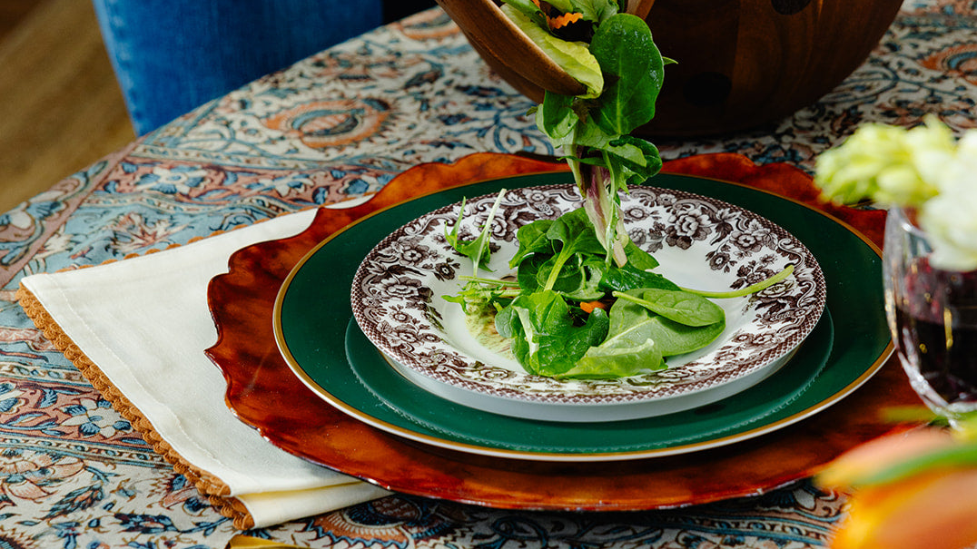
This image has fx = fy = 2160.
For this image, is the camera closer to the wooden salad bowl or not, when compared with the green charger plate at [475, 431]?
nope

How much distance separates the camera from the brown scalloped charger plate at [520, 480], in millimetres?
900

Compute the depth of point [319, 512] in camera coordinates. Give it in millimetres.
908

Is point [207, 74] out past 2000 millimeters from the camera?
nope

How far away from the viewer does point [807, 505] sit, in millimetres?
909

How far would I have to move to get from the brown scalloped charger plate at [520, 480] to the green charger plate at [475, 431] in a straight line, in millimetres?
29

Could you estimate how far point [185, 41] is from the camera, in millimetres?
1570

